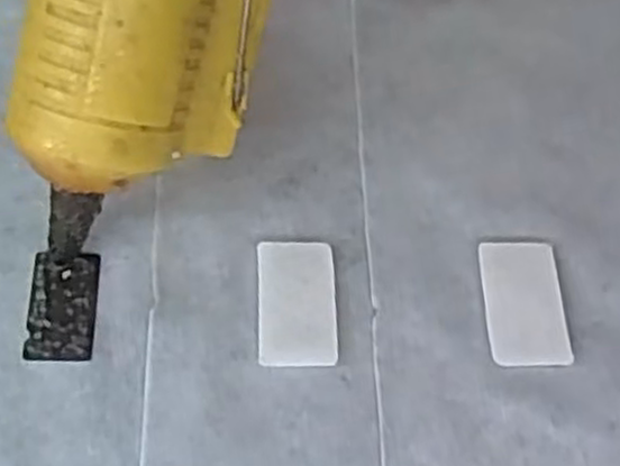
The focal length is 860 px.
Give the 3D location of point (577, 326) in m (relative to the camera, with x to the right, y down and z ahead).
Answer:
(0.066, 0.023, 0.216)

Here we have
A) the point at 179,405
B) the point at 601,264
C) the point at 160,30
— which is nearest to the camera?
the point at 160,30

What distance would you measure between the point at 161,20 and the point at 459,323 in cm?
10.1

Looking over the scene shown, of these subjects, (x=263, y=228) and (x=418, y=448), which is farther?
(x=263, y=228)

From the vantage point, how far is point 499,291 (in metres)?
0.213

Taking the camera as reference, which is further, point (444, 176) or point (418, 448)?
point (444, 176)

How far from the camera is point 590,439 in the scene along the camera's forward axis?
201 mm

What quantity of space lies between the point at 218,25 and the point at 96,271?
0.067 metres

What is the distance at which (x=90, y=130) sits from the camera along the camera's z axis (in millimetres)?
180

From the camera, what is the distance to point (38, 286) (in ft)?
0.679

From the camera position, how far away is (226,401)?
19.9 centimetres

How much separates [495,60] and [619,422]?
0.109 meters

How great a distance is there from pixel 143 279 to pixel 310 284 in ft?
0.136

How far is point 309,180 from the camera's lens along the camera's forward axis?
0.232 m

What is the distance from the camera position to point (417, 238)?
225 mm

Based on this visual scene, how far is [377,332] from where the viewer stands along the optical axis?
211 mm

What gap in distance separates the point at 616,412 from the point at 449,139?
83mm

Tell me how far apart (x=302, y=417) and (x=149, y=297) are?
1.87 inches

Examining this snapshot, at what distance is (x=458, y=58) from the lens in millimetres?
254

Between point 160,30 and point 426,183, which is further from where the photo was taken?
point 426,183

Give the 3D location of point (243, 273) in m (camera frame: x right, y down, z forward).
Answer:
(-0.017, 0.010, 0.216)

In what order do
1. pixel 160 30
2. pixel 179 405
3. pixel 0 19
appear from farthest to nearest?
1. pixel 0 19
2. pixel 179 405
3. pixel 160 30

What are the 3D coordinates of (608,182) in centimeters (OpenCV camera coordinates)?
(8.0, -1.4, 23.6)
